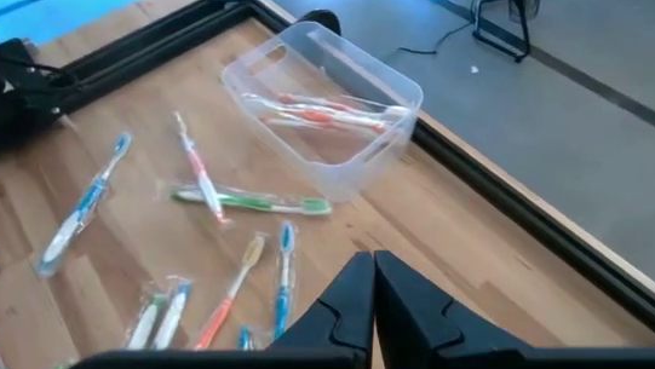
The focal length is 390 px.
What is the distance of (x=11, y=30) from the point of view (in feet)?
7.204

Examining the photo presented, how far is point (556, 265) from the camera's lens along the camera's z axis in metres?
0.359

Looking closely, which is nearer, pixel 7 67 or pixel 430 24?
pixel 7 67

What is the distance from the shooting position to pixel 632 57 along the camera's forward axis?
5.612 ft

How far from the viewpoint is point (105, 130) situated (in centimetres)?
51.6

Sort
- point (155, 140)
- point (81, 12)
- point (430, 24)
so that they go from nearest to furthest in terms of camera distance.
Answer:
point (155, 140)
point (430, 24)
point (81, 12)

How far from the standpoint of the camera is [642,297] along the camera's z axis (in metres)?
0.327

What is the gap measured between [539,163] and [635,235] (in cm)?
38.5

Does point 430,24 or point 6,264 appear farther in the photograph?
point 430,24

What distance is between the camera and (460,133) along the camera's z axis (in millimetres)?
1543

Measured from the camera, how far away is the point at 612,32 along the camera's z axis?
1811mm

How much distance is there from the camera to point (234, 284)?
38.0 centimetres

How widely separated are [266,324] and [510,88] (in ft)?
5.371

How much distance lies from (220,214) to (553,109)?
62.80 inches

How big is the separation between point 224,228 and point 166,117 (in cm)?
19.5

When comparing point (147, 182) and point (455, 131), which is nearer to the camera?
point (147, 182)

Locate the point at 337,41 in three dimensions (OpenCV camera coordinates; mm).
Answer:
(12, -168, 466)

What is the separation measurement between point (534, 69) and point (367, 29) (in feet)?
2.626

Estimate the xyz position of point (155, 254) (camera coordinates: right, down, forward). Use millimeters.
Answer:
(-177, 73, 407)

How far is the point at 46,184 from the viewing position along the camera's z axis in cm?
47.2

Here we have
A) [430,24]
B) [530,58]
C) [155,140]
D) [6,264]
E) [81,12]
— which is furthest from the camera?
[81,12]

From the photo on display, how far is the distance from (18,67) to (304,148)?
0.399m

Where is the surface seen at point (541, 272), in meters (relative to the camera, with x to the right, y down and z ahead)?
(0.201, 0.083, 0.357)
